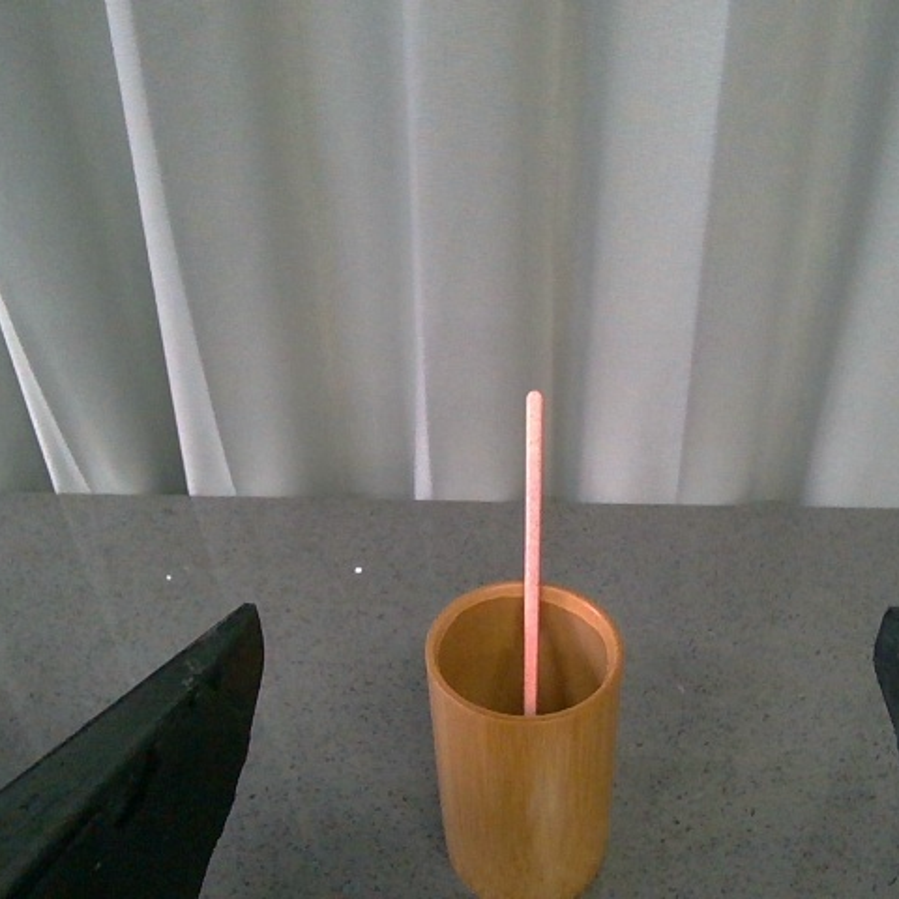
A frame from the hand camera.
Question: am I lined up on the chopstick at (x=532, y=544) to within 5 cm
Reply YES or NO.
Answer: NO

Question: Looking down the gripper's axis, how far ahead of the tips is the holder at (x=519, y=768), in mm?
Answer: 117 mm

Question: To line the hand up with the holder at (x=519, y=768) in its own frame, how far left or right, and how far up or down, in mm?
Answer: right: 2 mm; down: 183 mm

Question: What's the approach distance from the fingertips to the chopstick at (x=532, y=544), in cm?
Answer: 19.9 cm

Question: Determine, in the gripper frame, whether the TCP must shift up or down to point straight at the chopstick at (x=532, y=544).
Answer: down

